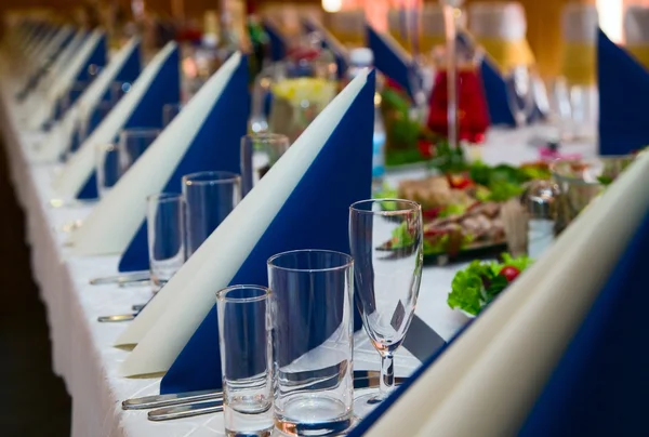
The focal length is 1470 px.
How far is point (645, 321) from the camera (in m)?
0.79
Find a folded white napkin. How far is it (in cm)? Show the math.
Position in the image: (226, 249)
Endpoints: (124, 374), (367, 74)
Size in pixels = √((367 − 124)² + (374 − 74)²) = 386 px
Physical size ≈ 29.9 cm
Distance from the camera = focal length × physical size / size in pixels = 1470 × 29.9 / 386 = 113.9 cm
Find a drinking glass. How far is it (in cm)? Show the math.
Position in the image: (386, 279)
Endpoints: (367, 413), (388, 199)
Size in pixels = √((388 − 367)² + (413 − 199)²) = 215 px
Physical size ≈ 14.9 cm
Distance from the camera = focal length × physical size / size in pixels = 1470 × 14.9 / 215 = 101.9 cm
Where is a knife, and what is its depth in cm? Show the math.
Position in the image: (202, 396)
Endpoints: (122, 405), (404, 379)
Size in pixels = √((404 − 122)² + (405 − 379)²) = 283 px
Physical size ≈ 20.4 cm
Distance from the camera = focal length × physical size / size in pixels = 1470 × 20.4 / 283 = 106.0 cm
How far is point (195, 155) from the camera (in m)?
1.48
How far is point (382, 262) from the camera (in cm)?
101.1
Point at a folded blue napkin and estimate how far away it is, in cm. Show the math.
Position in the image: (294, 233)
Endpoints: (184, 391), (374, 81)
Size in pixels = √((374 − 184)² + (391 − 81)²) = 364 px
Physical size ≈ 28.2 cm
Distance from the camera = focal length × physical size / size in pixels = 1470 × 28.2 / 364 = 113.9 cm
